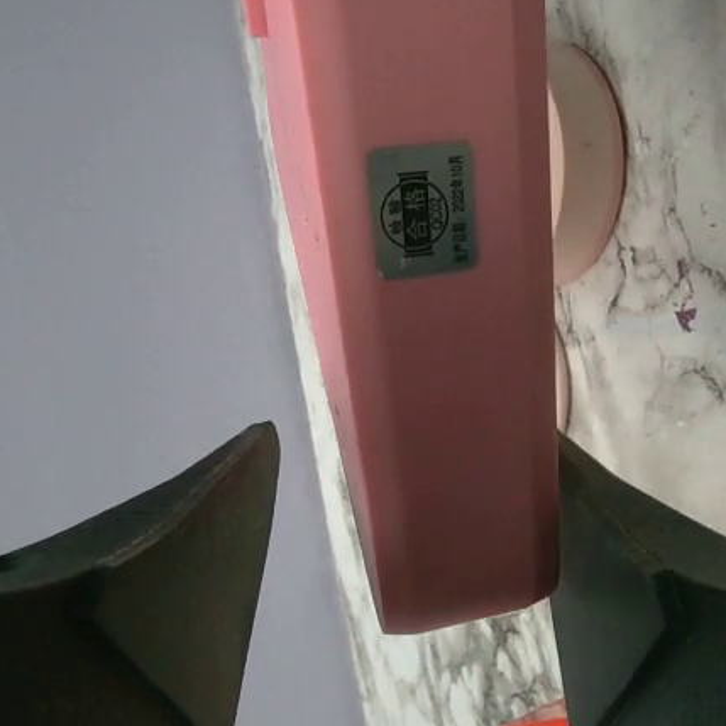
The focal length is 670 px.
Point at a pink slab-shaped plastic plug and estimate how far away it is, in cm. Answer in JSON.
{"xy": [405, 46], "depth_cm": 7.5}
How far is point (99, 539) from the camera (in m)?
0.08
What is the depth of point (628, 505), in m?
0.10
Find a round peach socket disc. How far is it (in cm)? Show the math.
Location: (586, 119)
Endpoints: (584, 53), (591, 267)
Span in the image = √((591 - 584)² + (267 - 53)²) = 214 px
Actual span ≈ 7.9 cm
Depth = focal length · actual span / span in the image = 670 · 7.9 / 214 = 24.7 cm
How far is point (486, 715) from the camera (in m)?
0.42
